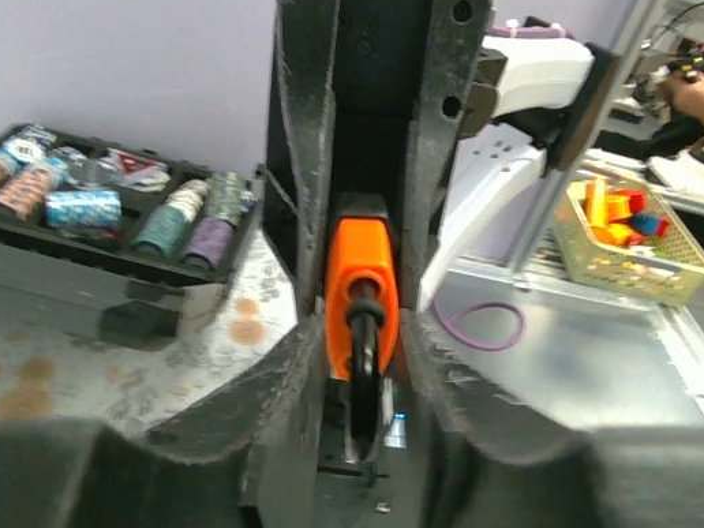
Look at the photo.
The point at (291, 307) sits deeper in the scene than the point at (378, 78), by 47.7 cm.
The point at (270, 339) sits deeper in the scene than the point at (285, 172), by 42.3 cm.
The point at (367, 360) sits deeper in the scene than the point at (302, 446), by 2.6 cm.
A string stretched from the point at (285, 172) to the point at (302, 446) would measure 13.0 cm.
The camera sees the point at (655, 244) at a depth of 99.5 cm.
The distance from the point at (367, 360) to the point at (270, 339) is 51.8 cm.
